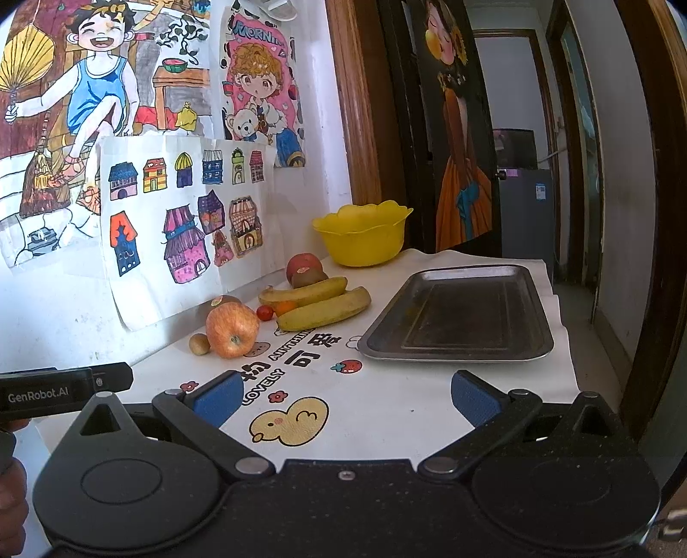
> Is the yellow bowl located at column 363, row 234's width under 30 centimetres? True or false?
true
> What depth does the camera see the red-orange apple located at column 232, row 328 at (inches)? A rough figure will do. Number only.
13
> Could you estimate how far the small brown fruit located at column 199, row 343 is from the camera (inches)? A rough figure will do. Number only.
14
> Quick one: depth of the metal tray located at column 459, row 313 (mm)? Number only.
397
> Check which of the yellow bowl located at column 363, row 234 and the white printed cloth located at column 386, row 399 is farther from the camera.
yellow bowl
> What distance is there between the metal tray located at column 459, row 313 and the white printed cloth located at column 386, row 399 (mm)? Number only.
186
